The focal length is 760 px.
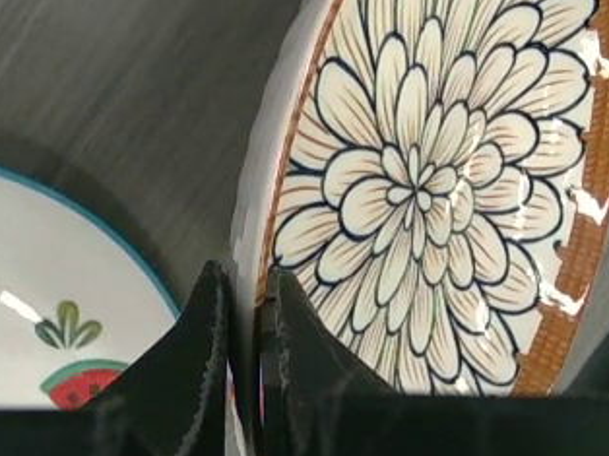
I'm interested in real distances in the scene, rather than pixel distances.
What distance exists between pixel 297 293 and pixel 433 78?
0.344 ft

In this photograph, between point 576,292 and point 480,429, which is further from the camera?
point 576,292

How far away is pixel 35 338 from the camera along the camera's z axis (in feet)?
0.855

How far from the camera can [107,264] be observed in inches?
10.02

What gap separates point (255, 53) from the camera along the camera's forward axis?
268 millimetres

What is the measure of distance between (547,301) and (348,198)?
11.8cm

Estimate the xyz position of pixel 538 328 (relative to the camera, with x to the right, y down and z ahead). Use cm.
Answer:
(8.2, 3.5, 27.4)

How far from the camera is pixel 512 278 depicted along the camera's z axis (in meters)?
0.270

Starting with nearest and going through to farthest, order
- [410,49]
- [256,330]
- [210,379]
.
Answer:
1. [210,379]
2. [256,330]
3. [410,49]

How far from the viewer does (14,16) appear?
0.800ft

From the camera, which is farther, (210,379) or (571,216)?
(571,216)

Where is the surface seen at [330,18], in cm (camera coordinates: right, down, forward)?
(0.4, -3.6, 13.0)

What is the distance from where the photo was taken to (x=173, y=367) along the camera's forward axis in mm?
93

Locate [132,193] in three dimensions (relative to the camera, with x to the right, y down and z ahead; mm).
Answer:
(-61, -12, 267)

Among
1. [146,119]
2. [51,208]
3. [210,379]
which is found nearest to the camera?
[210,379]

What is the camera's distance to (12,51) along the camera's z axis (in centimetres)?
24.6

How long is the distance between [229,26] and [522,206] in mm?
120

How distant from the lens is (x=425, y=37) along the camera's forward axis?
0.202 metres

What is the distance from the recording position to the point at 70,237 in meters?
0.249

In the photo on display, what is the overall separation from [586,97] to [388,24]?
4.25 inches

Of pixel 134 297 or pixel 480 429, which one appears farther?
pixel 134 297

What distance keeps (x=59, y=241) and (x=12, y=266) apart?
1.9cm

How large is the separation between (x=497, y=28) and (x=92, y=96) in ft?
0.442
